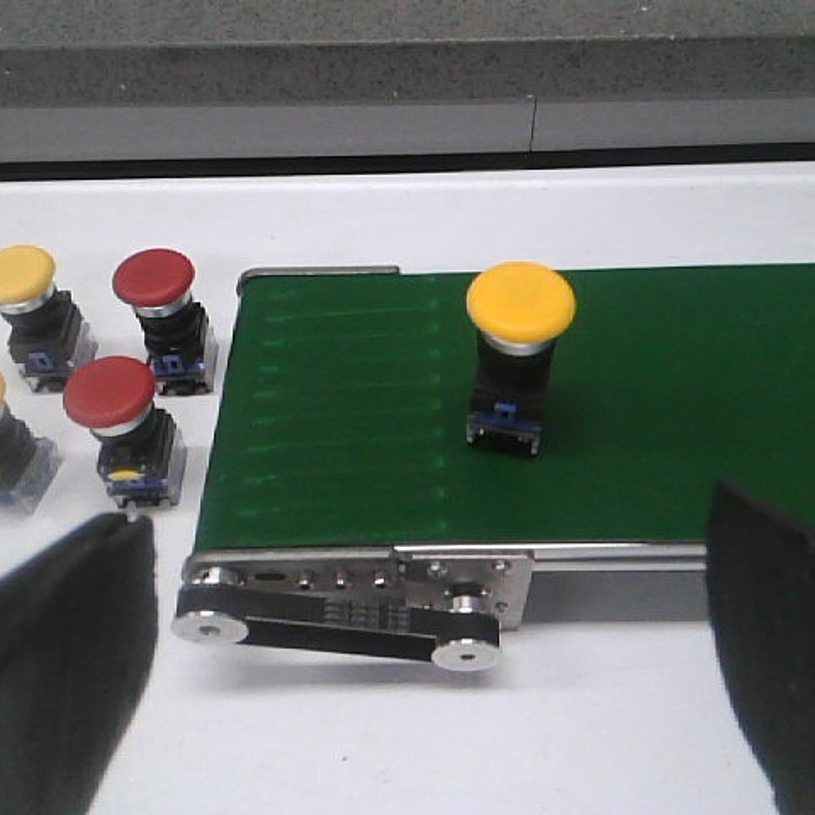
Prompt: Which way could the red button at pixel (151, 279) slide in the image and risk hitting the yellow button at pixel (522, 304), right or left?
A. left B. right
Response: B

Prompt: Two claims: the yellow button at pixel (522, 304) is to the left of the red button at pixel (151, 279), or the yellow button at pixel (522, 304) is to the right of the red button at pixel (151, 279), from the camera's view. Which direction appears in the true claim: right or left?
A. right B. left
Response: A

